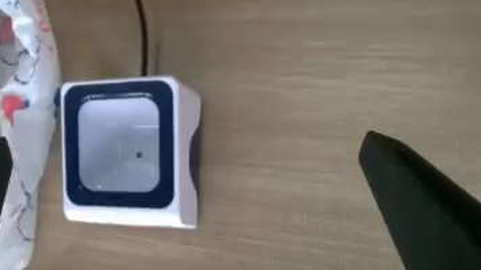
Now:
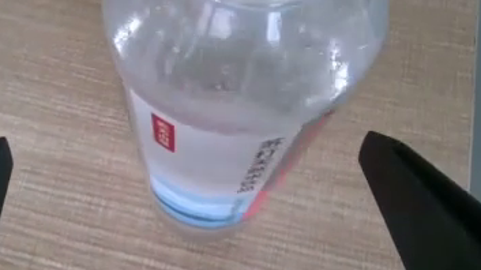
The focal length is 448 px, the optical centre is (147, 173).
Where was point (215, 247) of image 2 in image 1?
out of view
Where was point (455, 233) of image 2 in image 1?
on the gripper
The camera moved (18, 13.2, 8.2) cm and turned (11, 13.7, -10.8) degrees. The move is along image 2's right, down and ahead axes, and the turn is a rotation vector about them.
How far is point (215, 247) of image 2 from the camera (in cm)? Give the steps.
In image 1: out of view, so can't triangulate
Estimated depth ≈ 22.3 cm
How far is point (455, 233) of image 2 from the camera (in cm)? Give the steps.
In image 1: it moves with the camera, so can't triangulate
Estimated depth ≈ 8.4 cm
